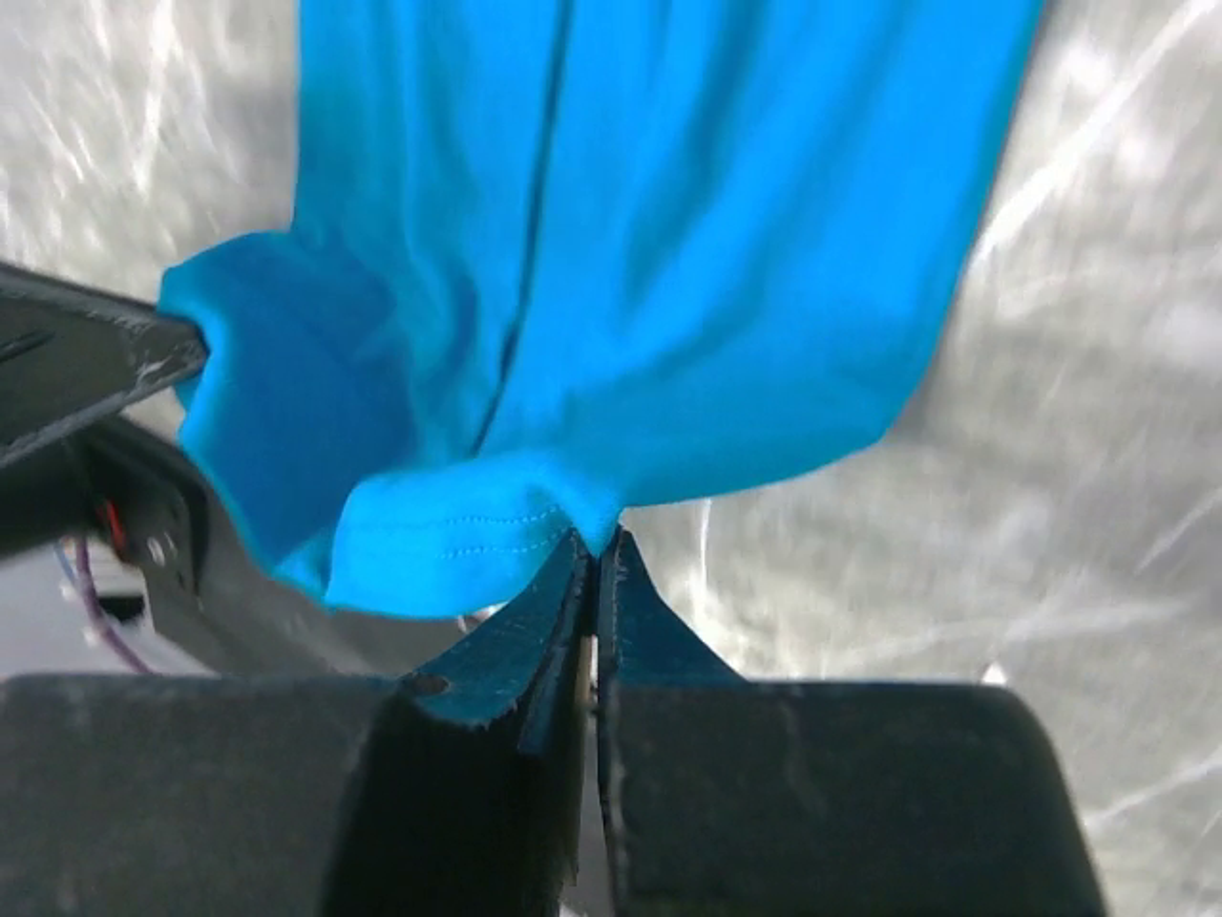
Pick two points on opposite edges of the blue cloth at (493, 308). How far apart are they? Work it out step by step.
Actual size ≈ 20.7 cm
Edges: (165, 308), (946, 308)
Size in the image = 946 - 165 = 781 px
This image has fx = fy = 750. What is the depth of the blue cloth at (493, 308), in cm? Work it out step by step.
Distance from the camera = focal length × actual size / size in the image = 750 × 20.7 / 781 = 19.9 cm
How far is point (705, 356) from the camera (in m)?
0.209
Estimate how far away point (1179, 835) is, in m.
0.195
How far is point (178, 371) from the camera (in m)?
0.203
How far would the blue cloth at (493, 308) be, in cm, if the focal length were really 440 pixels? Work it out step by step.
Distance from the camera = focal length × actual size / size in the image = 440 × 20.7 / 781 = 11.7 cm
